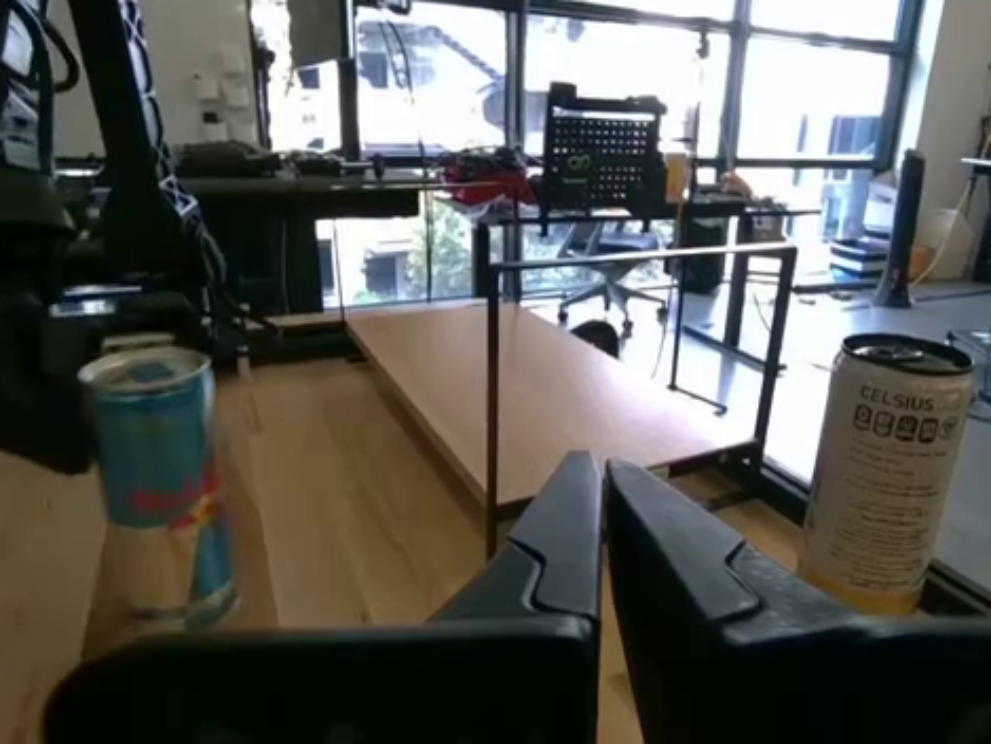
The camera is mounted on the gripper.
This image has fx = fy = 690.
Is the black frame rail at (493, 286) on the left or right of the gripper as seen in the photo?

left

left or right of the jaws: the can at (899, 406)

right

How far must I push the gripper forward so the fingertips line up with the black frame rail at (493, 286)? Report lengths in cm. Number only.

23.3

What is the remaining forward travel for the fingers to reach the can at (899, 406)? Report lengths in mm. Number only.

164

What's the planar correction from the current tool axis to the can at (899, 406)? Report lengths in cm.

13.4 to the right; 6.0 down

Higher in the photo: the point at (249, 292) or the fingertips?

the point at (249, 292)

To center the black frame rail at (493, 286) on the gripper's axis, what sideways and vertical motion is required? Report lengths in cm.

4.0 to the left; 2.6 down

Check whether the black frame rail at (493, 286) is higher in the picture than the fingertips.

yes

